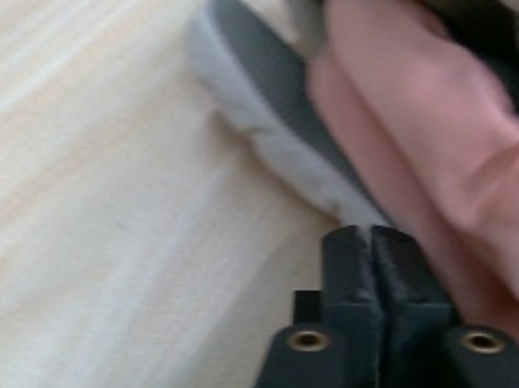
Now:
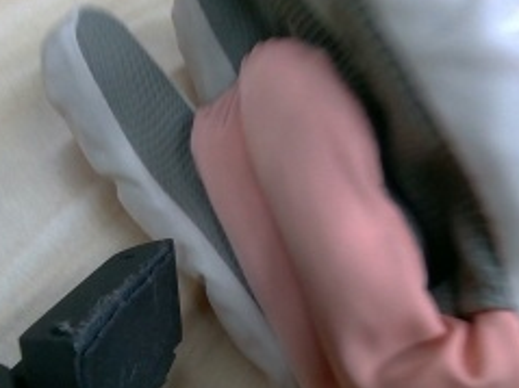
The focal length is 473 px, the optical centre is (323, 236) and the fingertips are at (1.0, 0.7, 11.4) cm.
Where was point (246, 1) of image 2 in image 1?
out of view
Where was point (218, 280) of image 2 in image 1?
[347, 202]
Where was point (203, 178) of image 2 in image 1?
[323, 118]
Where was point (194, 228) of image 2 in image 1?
[322, 160]
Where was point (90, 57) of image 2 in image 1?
[227, 31]
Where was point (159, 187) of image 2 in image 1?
[291, 131]
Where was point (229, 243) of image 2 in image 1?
[351, 165]
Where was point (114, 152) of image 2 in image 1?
[251, 108]
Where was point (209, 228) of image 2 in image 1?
[334, 157]
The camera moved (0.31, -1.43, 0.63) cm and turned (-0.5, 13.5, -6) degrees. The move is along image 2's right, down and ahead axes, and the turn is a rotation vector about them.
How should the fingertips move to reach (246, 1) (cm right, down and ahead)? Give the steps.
Same point in image 1: out of view, so can't triangulate
Depth ≈ 9.1 cm
Right of the camera = (x − centre x) × depth ÷ focal length = (246 − 323) × 9.1 ÷ 473 = -1.5 cm
Down from the camera = (y − centre y) × depth ÷ focal length = (1 − 236) × 9.1 ÷ 473 = -4.5 cm
From the fingertips = (right, down, depth) − fingertips = (-1.5, -4.5, 9.1) − (1.0, 0.7, 11.4) = (-2.5, -5.2, -2.3) cm
Would closing now pinch that exact spot? no
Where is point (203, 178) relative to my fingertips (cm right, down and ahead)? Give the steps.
Same point in image 1: (323, 118)
Lens distortion: small
Corrected for the turn = (323, 118) rotated by (0.5, -13.5, 6) degrees = (223, 105)
Disparity in y = 105 − 178 = -73 px
Pixels from centre = 105 − 236 = -131 px
Depth = (focal length × move down − pixels from centre × move ahead) ÷ disparity = (473 × (-1.43) − (-131) × 0.63) ÷ (-73) = (-676.39 − (-82.53)) ÷ (-73) = -593.86 ÷ (-73) = 8.1 cm
Right of the camera = (x − centre x) × depth ÷ focal length = (203 − 323) × 8.1 ÷ 473 = -2.1 cm
Down from the camera = (y − centre y) × depth ÷ focal length = (178 − 236) × 8.1 ÷ 473 = -1.0 cm
From the fingertips = (right, down, depth) − fingertips = (-2.1, -1.0, 8.1) − (1.0, 0.7, 11.4) = (-3.1, -1.7, -3.3) cm
Would closing now pinch that exact spot? no
